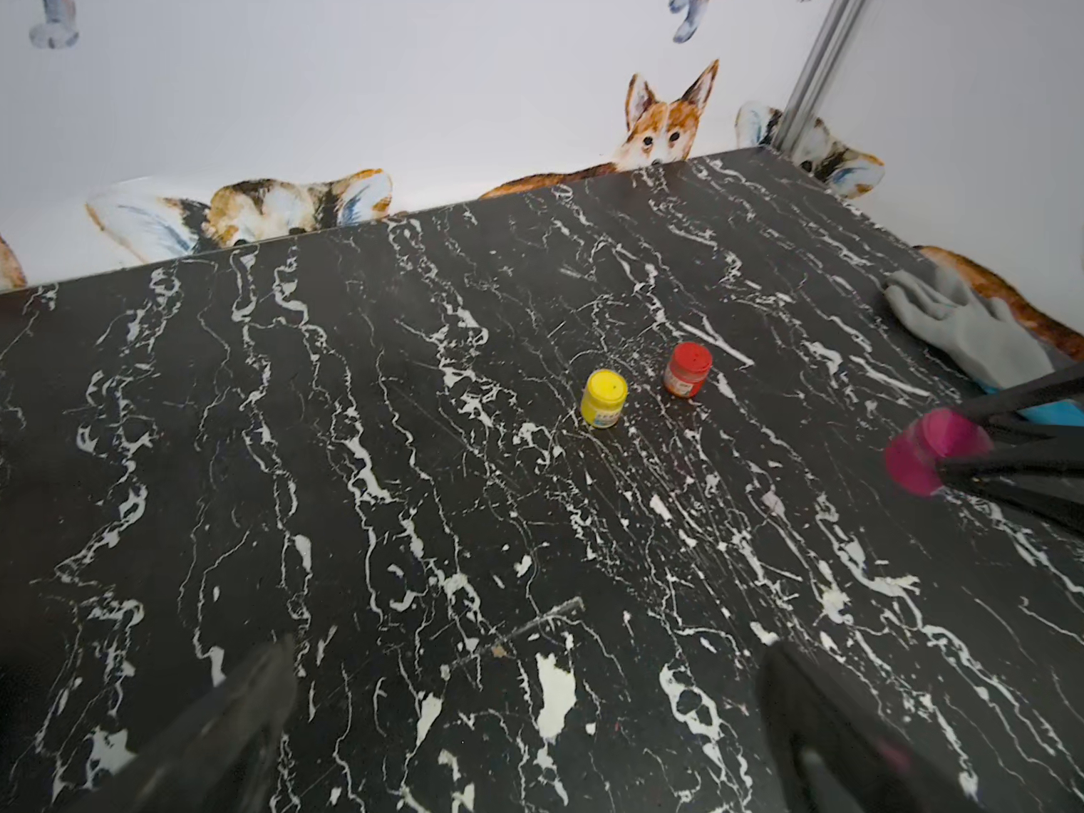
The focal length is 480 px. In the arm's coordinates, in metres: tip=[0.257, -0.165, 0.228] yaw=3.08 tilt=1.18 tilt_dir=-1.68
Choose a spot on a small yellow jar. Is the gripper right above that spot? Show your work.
Small yellow jar: at (608, 391)
Going straight down, the gripper lands at: (488, 772)
Gap right in the image: about 0.080 m
Gap up in the image: about 0.224 m
Image right, in the arm's axes = (cos(yaw), sin(yaw)) = (cos(3.08), sin(3.08)) = (-0.998, 0.062)
Image up, in the arm's axes = (-sin(yaw), cos(yaw)) = (-0.062, -0.998)
Move = gap right * image right + gap up * image up = 0.080 * (-0.998, 0.062) + 0.224 * (-0.062, -0.998) = (-0.094, -0.219) m
New position = tip + move = (0.257, -0.165) + (-0.094, -0.219) = (0.163, -0.384) m
Length of the move = sqrt((-0.094)^2 + (-0.219)^2) = 0.238 m
Lined up (within 0.02 m)? 0.238 >= 0.02, so no
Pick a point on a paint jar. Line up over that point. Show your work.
Paint jar: at (688, 367)
Going straight down, the gripper lands at: (488, 772)
Gap right in the image: about 0.153 m
Gap up in the image: about 0.255 m
Image right, in the arm's axes = (cos(yaw), sin(yaw)) = (cos(3.08), sin(3.08)) = (-0.998, 0.062)
Image up, in the arm's axes = (-sin(yaw), cos(yaw)) = (-0.062, -0.998)
Move = gap right * image right + gap up * image up = 0.153 * (-0.998, 0.062) + 0.255 * (-0.062, -0.998) = (-0.169, -0.245) m
New position = tip + move = (0.257, -0.165) + (-0.169, -0.245) = (0.088, -0.410) m
Length of the move = sqrt((-0.169)^2 + (-0.245)^2) = 0.298 m
Already lined up (within 0.02 m)? 0.298 >= 0.02, so no
